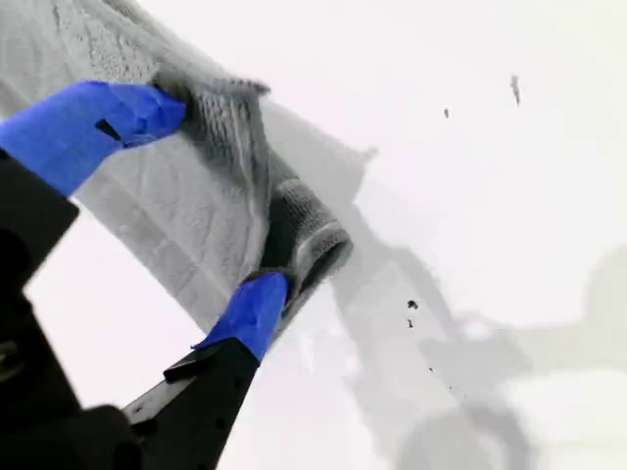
nearer to lens (the spot at pixel x=555, y=54 / the spot at pixel x=265, y=21): The spot at pixel x=555, y=54.
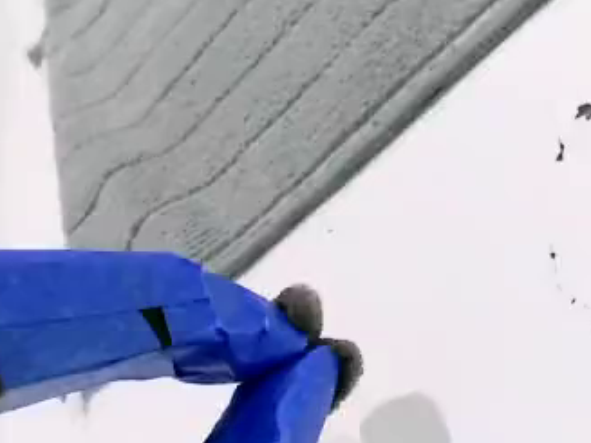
nearer to lens (the spot at pixel x=503, y=93 / the spot at pixel x=505, y=395): The spot at pixel x=505, y=395.
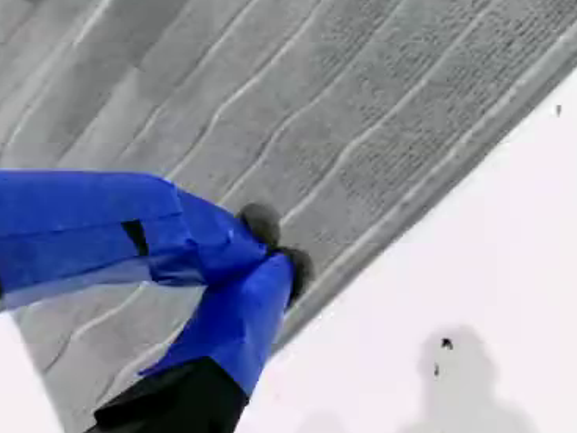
nearer to lens (the spot at pixel x=533, y=120 / the spot at pixel x=345, y=239): The spot at pixel x=533, y=120.
